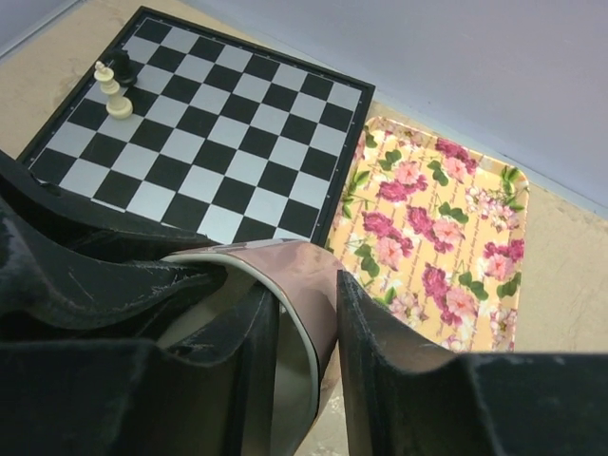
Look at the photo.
Which of the surface at (576, 351) and the surface at (294, 15) is at the greater distance from the camera? Return JSON.
Answer: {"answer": "surface at (294, 15)"}
closer one? the surface at (326, 429) / the surface at (140, 272)
Return JSON.
Answer: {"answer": "surface at (140, 272)"}
Range to the surface at (215, 158) (mm)? Return JSON.
Answer: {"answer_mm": 397}
Checking: how far is the surface at (497, 258) from my camera right now (mm)? Return JSON.
Answer: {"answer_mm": 416}
Please report the distance between the lens and the surface at (218, 135). Answer in mm. Return JSON.
Answer: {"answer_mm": 409}
